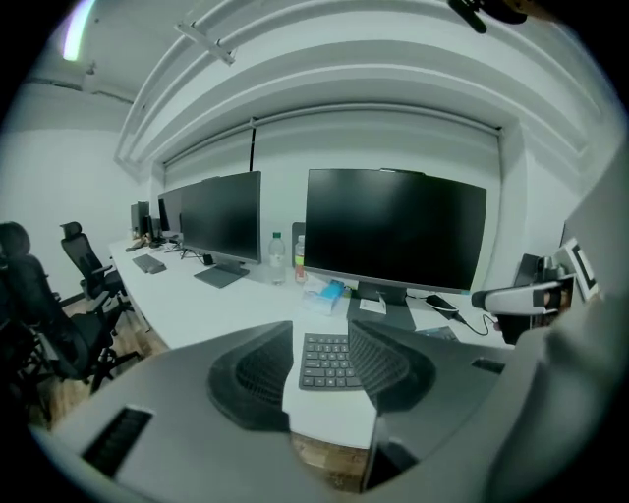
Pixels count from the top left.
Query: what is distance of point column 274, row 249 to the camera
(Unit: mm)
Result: About 555 mm.
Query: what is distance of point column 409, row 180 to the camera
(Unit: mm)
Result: About 334 mm.
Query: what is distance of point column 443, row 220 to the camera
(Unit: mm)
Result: About 322 mm.
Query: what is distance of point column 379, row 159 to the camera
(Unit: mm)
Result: About 733 mm.
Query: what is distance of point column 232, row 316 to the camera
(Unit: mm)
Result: About 383 mm.
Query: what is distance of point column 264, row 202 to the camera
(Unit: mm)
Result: About 1008 mm.
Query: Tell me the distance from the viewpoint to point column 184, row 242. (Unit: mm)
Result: 635 mm, roughly.
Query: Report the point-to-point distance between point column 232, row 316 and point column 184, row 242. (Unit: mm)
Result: It comes to 574 mm.
